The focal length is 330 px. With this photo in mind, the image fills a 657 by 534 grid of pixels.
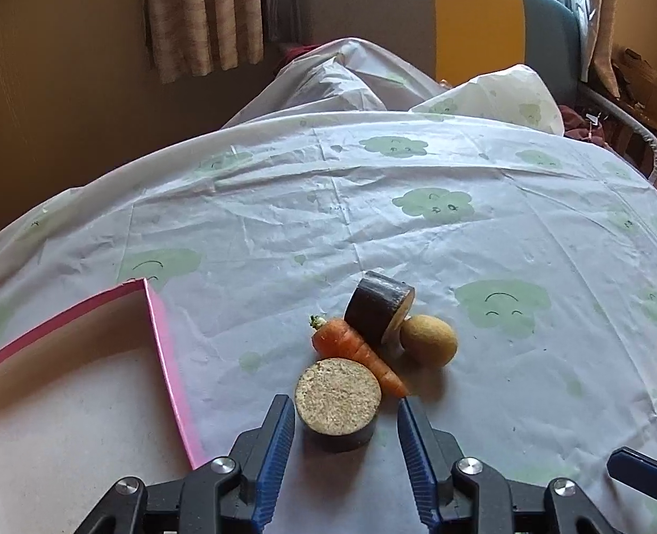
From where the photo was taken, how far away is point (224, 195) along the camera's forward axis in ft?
0.821

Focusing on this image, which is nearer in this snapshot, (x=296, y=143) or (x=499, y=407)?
(x=499, y=407)

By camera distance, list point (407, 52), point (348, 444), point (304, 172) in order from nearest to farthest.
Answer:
point (348, 444) → point (304, 172) → point (407, 52)

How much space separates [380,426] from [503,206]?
0.684 ft

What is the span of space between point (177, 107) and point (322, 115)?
2.701 feet

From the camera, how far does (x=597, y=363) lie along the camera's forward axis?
5.81 inches

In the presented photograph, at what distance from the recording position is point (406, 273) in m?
0.197

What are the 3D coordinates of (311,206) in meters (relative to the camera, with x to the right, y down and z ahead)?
(-0.012, -0.045, 0.239)

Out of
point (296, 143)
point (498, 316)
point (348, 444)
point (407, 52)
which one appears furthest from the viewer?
point (407, 52)

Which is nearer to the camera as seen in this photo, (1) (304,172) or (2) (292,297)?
(2) (292,297)

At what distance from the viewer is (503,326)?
0.170 metres

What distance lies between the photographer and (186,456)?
0.120 metres

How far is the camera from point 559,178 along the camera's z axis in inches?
11.47

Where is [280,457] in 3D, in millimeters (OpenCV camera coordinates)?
(-15, 57, 86)

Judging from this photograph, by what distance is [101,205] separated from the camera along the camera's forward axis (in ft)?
0.812

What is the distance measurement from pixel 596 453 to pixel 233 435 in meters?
0.193

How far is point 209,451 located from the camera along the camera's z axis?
126mm

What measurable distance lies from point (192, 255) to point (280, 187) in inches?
3.49

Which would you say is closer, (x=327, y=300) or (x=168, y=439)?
(x=168, y=439)

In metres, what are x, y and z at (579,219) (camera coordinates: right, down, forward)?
(0.237, -0.056, 0.244)

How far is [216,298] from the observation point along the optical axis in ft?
0.610

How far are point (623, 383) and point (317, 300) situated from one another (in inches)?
8.11

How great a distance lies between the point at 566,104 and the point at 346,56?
1028mm
